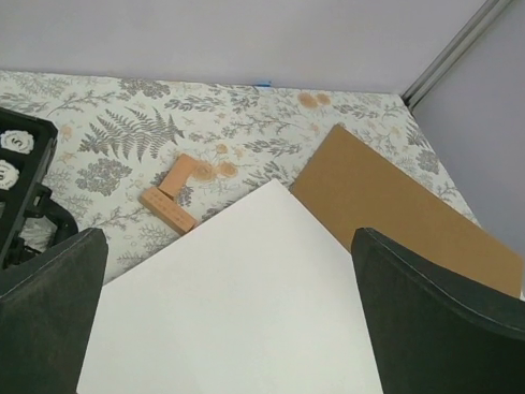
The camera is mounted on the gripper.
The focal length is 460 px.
Would the hand remain short of the white sheet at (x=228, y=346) following a 20 cm forward move along its axis? Reply YES or NO.
NO
